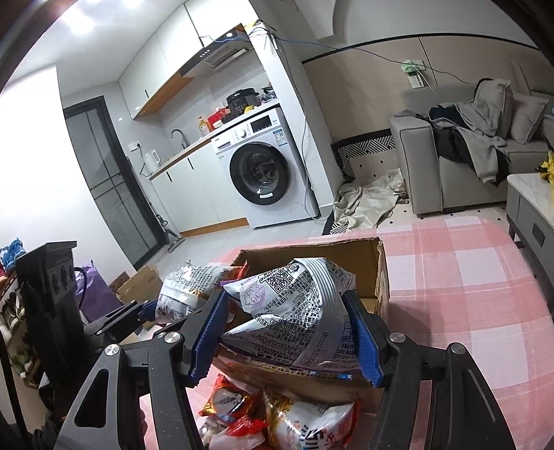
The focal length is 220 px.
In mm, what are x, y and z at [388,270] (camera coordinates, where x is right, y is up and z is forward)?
(199, -78, 352)

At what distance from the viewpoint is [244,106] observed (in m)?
2.322

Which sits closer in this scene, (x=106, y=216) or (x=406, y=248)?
(x=406, y=248)

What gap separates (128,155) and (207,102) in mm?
1342

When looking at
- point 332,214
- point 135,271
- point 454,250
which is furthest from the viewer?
point 332,214

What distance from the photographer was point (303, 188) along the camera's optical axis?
2.252 metres

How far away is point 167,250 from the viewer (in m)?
2.997

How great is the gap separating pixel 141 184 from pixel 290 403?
3345mm

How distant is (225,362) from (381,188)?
238.5cm

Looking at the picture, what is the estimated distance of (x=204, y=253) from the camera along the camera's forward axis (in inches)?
97.74

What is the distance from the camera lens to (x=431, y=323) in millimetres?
223

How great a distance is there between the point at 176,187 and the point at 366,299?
3.057 m

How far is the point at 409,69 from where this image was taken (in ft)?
5.001

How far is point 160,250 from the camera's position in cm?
292.4

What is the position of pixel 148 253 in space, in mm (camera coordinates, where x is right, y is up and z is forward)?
(-1833, -381, 2738)

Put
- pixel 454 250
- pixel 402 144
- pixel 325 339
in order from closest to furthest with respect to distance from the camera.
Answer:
pixel 325 339 < pixel 454 250 < pixel 402 144

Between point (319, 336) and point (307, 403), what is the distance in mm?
144

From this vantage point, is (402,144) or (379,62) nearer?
(402,144)

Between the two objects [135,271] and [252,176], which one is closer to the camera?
[135,271]

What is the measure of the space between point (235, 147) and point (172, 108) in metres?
1.684

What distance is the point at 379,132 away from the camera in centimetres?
228.0

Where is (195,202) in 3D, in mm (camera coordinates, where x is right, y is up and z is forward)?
(-1120, 319, 2886)

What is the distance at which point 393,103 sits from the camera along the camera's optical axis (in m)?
2.090
